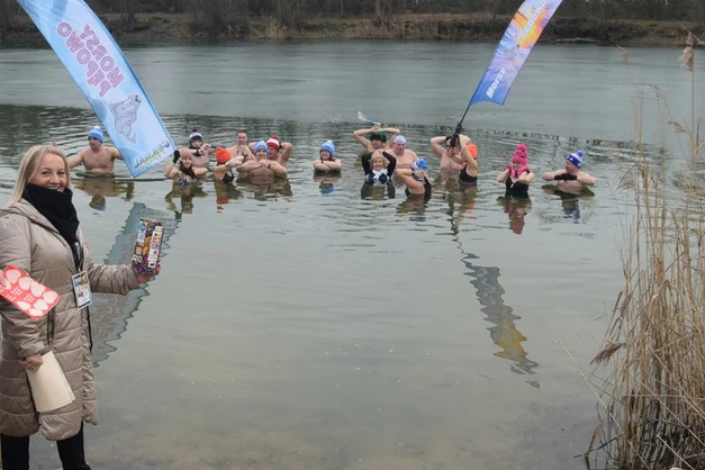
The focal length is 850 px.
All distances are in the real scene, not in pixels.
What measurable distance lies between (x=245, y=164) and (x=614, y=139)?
876 centimetres

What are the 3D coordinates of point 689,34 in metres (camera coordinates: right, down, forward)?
(2.01, -1.20, 5.20)

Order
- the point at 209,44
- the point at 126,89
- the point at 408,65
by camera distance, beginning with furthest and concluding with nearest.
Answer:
1. the point at 209,44
2. the point at 408,65
3. the point at 126,89

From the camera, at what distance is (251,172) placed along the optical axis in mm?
14024

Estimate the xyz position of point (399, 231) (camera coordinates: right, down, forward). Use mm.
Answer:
(589, -55, 10853)

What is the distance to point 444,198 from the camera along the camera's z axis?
12999mm

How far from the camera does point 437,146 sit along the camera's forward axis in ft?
50.5

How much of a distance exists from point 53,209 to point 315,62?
3938 cm

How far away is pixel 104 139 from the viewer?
17.5 metres

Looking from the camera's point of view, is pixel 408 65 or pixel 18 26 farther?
pixel 18 26

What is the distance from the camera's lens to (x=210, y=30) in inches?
2554

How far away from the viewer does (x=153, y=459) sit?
4938 mm

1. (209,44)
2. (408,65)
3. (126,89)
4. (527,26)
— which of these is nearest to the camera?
(126,89)

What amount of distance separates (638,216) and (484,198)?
8199 mm

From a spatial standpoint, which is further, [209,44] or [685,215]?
[209,44]

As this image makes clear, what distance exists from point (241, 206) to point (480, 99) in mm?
4297

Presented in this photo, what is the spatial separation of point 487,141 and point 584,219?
7.67 metres

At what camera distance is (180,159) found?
1332 centimetres

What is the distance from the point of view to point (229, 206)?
1216 centimetres

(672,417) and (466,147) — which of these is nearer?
(672,417)

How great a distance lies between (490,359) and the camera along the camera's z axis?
21.8 ft

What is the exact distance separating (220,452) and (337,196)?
8.18 meters

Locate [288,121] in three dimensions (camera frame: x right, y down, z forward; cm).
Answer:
(-166, -291, 2177)
